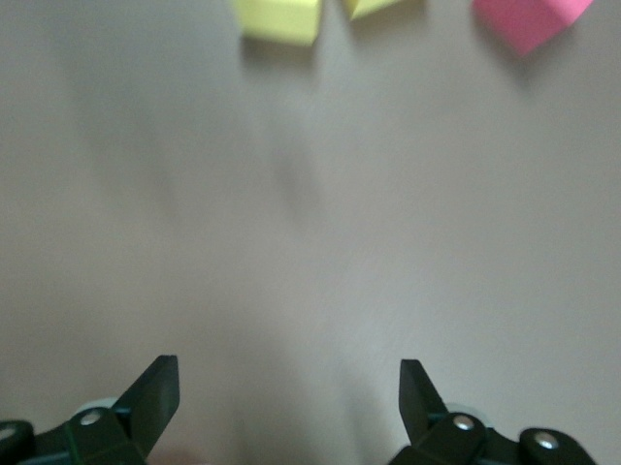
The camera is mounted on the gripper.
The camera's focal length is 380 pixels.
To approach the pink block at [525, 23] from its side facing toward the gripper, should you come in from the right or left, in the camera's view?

left

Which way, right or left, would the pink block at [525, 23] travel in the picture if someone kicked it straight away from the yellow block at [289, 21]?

right

